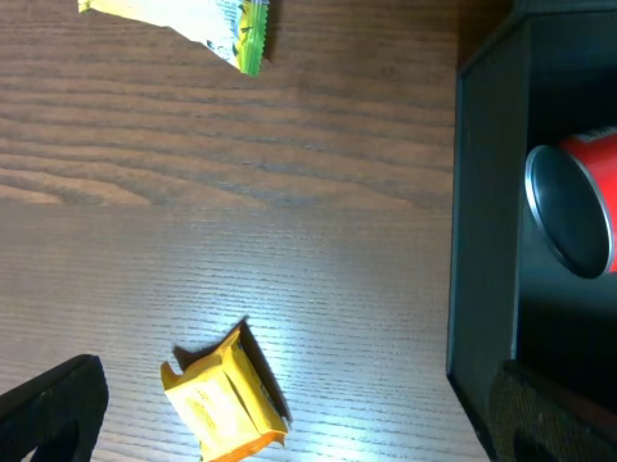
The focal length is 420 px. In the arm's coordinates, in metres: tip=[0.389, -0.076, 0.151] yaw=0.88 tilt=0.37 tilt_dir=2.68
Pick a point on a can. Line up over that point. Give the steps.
Can: at (615, 181)
Spot straight below the gripper: (316, 261)
Offset right in the picture ≈ 0.123 m
Offset up in the picture ≈ 0.047 m
Picture right, in the arm's axes = (cos(yaw), sin(yaw)) = (cos(0.88), sin(0.88)) = (0.637, 0.771)
Picture up, in the arm's axes = (-sin(yaw), cos(yaw)) = (-0.771, 0.637)
Move = offset right × picture right + offset up × picture up = 0.123 × (0.637, 0.771) + 0.047 × (-0.771, 0.637) = (0.042, 0.125) m
Goal = tip + move = (0.389, -0.076) + (0.042, 0.125) = (0.431, 0.049) m
Length of the move = √(0.042² + 0.125²) = 0.132 m
Lined up to begin with (within 0.02 m)? 0.132 ≥ 0.02, so no
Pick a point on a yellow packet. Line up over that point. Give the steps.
Yellow packet: at (217, 393)
Spot straight below the gripper: (316, 261)
Offset right in the picture ≈ -0.055 m
Offset up in the picture ≈ -0.076 m
Picture right, in the arm's axes = (cos(yaw), sin(yaw)) = (cos(0.88), sin(0.88)) = (0.637, 0.771)
Picture up, in the arm's axes = (-sin(yaw), cos(yaw)) = (-0.771, 0.637)
Move = offset right × picture right + offset up × picture up = -0.055 × (0.637, 0.771) + (-0.076) × (-0.771, 0.637) = (0.024, -0.091) m
Goal = tip + move = (0.389, -0.076) + (0.024, -0.091) = (0.413, -0.167) m
Length of the move = √(0.024² + (-0.091)²) = 0.094 m
Lined up to begin with (within 0.02 m)? 0.094 ≥ 0.02, so no
